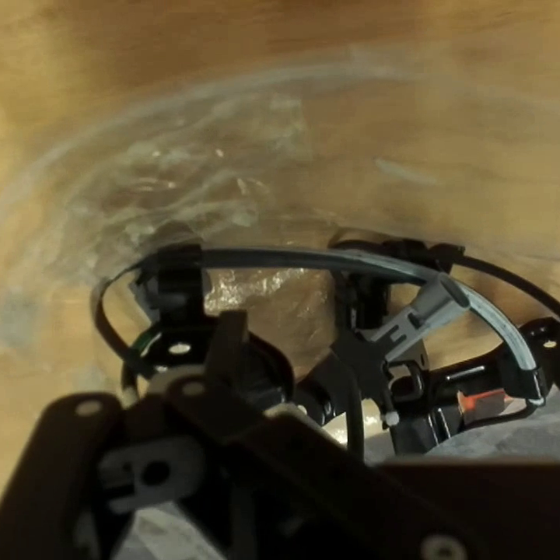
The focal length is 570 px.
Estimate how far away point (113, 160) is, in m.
0.203
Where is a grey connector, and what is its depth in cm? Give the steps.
Pixel: (439, 304)
Opposite edges: (385, 345), (460, 286)
Span in the image = sqrt((460 - 385)**2 + (345 - 286)**2) = 95 px
Real span ~ 3.8 cm
Distance from the camera = focal length * real span / span in the image = 570 * 3.8 / 95 = 22.8 cm
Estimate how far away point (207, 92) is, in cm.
19.4
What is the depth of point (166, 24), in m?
0.178
